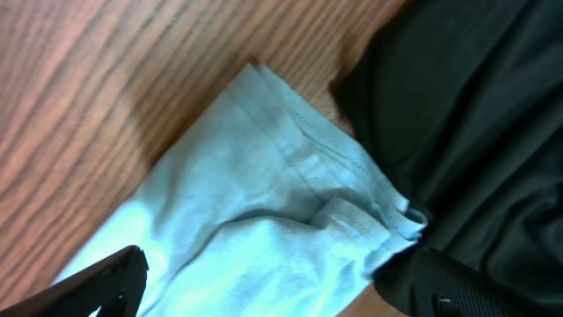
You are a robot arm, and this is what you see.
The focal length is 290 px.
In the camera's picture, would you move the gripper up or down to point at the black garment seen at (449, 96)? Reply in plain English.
To point right at the black garment seen at (449, 96), the image-frame shift for the gripper is up.
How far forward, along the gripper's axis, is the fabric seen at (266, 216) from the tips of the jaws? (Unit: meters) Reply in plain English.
Along the tool axis, the fabric seen at (266, 216) sits beyond the tool tip by 0.069 meters.
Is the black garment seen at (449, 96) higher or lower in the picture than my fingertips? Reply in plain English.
In the picture, the black garment seen at (449, 96) appears higher than the fingertips.
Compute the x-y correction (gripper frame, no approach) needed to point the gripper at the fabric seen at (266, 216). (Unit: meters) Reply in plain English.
The sideways and vertical offset from the gripper's axis to the fabric seen at (266, 216) is 0.008 meters to the left and 0.032 meters down.
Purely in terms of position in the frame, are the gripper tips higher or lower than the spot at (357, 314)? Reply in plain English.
The gripper tips are higher in the frame.
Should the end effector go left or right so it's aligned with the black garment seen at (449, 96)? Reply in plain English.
The side of the gripper that the black garment seen at (449, 96) is on is the right.
